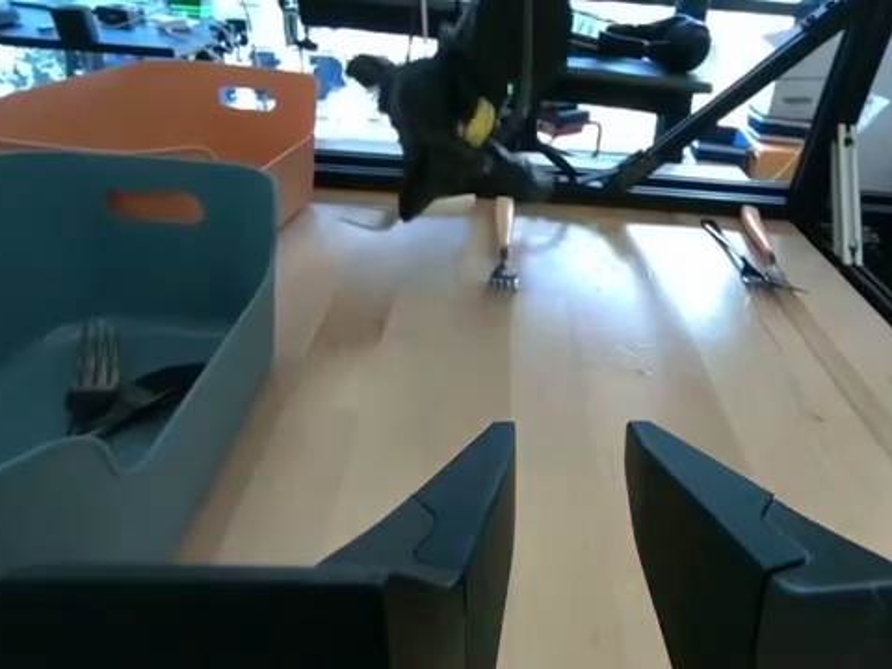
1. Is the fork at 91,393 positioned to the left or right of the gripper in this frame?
Left for the fork at 91,393.
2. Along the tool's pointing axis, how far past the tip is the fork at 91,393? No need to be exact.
22 cm more.
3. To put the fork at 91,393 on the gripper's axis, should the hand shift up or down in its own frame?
Shift down.
